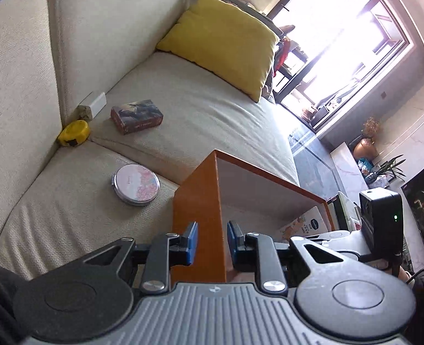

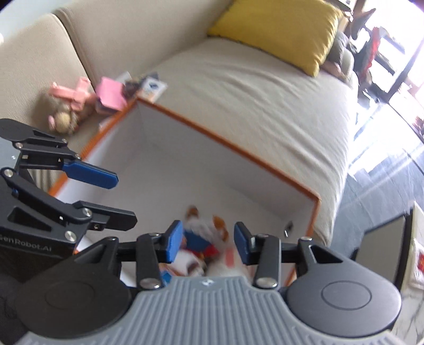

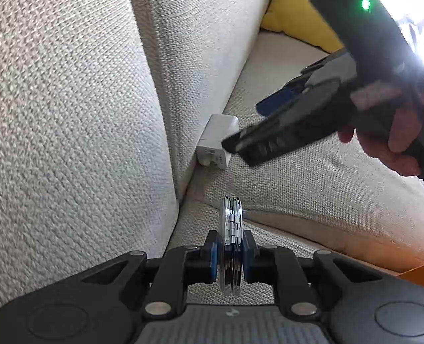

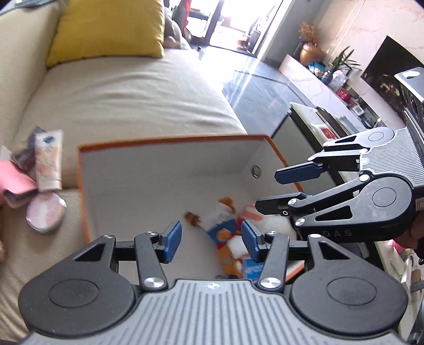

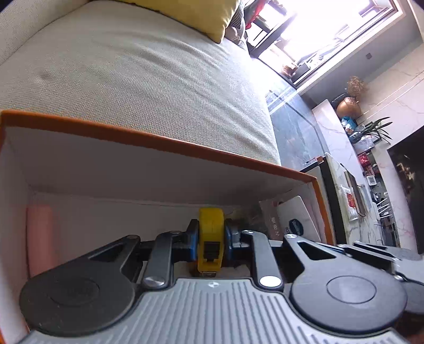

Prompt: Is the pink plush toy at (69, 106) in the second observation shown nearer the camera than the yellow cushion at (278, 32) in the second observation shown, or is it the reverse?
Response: The pink plush toy.

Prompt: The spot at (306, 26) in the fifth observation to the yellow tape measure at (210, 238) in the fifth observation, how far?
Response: 3.611 m.

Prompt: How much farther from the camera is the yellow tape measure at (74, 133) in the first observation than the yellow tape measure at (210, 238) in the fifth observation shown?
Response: 0.151 m.

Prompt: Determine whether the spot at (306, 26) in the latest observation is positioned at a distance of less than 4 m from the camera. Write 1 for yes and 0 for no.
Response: 1

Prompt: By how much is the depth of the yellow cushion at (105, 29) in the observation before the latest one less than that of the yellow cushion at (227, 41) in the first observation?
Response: 0.206 m.

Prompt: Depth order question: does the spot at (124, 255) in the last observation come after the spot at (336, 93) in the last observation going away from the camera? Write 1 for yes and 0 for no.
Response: 0

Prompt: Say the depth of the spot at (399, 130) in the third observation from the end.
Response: 0.134 m.

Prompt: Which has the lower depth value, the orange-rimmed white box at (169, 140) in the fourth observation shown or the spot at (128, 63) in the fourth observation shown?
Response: The orange-rimmed white box at (169, 140) in the fourth observation shown.

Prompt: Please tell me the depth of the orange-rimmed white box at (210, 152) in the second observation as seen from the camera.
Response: 0.302 m.

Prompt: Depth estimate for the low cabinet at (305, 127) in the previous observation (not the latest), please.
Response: 0.729 m.

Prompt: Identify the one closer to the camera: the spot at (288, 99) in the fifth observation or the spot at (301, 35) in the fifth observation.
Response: The spot at (288, 99) in the fifth observation.

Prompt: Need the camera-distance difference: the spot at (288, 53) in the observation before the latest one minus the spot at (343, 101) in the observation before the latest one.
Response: 0.483 m.

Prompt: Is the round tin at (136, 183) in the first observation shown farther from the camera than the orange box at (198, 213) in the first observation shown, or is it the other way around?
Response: The round tin.

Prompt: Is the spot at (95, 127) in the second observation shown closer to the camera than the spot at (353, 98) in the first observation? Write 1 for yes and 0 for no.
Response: 1

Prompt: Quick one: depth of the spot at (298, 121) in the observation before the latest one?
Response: 0.755 m.

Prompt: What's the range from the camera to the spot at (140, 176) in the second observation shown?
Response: 0.336 m.

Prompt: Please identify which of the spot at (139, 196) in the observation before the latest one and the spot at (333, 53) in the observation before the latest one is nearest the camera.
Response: The spot at (139, 196) in the observation before the latest one.

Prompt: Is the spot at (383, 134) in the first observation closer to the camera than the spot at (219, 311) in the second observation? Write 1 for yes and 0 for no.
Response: 0

